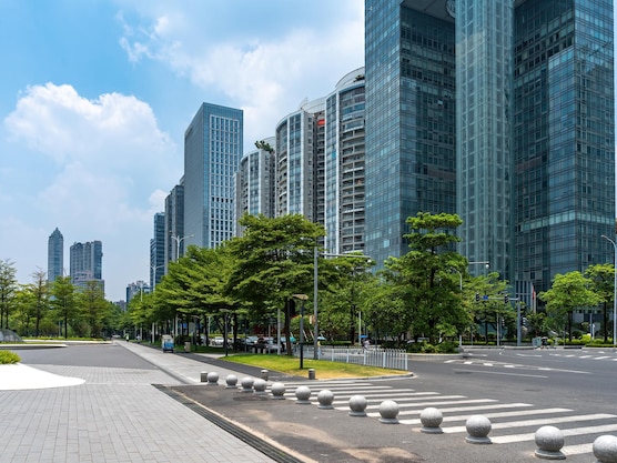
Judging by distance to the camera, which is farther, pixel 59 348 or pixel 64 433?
pixel 59 348

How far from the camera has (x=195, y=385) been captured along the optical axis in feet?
67.9

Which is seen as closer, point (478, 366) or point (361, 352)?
point (478, 366)

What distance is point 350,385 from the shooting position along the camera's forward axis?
72.6ft

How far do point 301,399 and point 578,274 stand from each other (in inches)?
2291

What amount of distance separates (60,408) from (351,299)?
1865 inches

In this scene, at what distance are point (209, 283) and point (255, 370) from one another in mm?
18405

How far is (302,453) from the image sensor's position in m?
9.75

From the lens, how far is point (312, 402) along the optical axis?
16.4 metres

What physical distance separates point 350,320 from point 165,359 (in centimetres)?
2751

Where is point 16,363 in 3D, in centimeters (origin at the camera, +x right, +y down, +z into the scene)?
(-1411, 638, 2807)

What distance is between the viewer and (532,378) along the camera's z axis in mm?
25556

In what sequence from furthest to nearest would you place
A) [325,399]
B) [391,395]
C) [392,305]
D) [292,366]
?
[392,305] → [292,366] → [391,395] → [325,399]

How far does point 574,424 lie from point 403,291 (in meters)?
33.0

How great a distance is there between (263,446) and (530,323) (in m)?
75.6

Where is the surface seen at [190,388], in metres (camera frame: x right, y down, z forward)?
(-4.05, 5.36, 19.79)

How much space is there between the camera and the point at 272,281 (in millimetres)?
34209

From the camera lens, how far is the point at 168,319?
74.2 metres

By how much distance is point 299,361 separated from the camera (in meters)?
30.5

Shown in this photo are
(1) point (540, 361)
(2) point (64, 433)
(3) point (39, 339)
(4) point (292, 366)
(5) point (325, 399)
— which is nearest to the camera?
(2) point (64, 433)

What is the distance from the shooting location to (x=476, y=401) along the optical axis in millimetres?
17192

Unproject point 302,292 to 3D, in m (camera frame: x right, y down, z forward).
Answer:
(-0.36, 3.65, 34.36)

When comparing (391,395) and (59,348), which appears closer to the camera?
(391,395)
